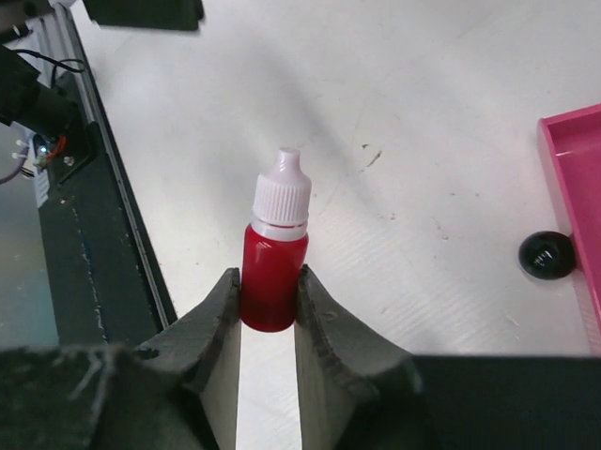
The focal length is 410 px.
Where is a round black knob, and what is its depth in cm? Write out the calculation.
Position in the image: (547, 257)
Endpoints: (547, 232), (547, 278)
Apparent size = 278 - 232 = 46 px
Actual size: about 2.8 cm
Depth = focal length * actual size / apparent size = 410 * 2.8 / 46 = 25.0 cm
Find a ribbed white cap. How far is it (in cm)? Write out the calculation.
Position in the image: (285, 183)
Endpoints: (278, 226), (288, 149)
Apparent size = sqrt((288 - 278)^2 + (226 - 149)^2) = 78 px
Actual size: about 2.3 cm
Depth = focal length * actual size / apparent size = 410 * 2.3 / 78 = 12.1 cm
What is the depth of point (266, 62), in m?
0.44
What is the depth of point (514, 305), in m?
0.27
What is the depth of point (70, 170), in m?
0.54
